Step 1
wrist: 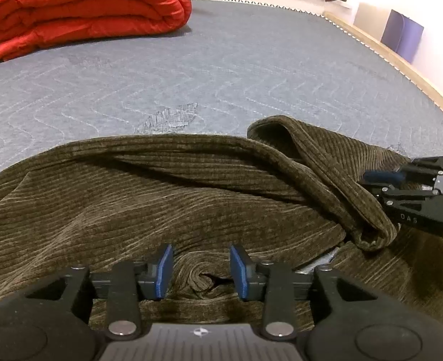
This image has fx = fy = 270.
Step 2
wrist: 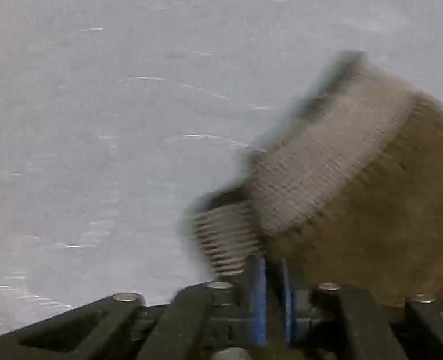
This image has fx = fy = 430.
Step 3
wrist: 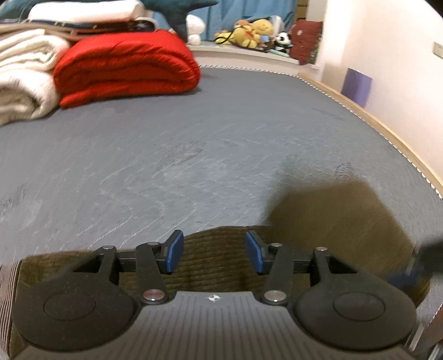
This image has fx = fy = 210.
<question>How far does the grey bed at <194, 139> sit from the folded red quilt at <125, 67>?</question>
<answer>Around 418mm.</answer>
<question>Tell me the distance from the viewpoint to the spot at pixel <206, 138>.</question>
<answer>Around 507mm.</answer>
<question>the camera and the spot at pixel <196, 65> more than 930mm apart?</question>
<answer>No.</answer>
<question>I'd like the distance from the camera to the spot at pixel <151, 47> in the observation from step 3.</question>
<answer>Around 561mm.</answer>
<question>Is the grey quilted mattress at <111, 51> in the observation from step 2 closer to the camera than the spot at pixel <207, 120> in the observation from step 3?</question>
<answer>Yes.</answer>
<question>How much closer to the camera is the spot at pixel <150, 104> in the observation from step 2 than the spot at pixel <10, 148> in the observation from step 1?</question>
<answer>50mm.</answer>
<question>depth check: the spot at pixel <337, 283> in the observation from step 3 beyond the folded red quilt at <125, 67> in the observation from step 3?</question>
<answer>No.</answer>
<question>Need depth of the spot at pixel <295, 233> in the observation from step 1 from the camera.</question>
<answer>Around 254mm.</answer>
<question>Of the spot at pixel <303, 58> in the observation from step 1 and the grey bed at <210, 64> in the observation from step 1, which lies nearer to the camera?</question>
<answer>The grey bed at <210, 64> in the observation from step 1.</answer>
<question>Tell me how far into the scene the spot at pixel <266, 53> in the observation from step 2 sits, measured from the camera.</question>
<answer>Around 299mm.</answer>
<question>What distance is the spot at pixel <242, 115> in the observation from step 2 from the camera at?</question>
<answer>Around 273mm.</answer>
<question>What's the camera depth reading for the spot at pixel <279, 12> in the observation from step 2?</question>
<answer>Around 320mm.</answer>
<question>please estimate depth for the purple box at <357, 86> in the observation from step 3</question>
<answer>Around 1004mm.</answer>
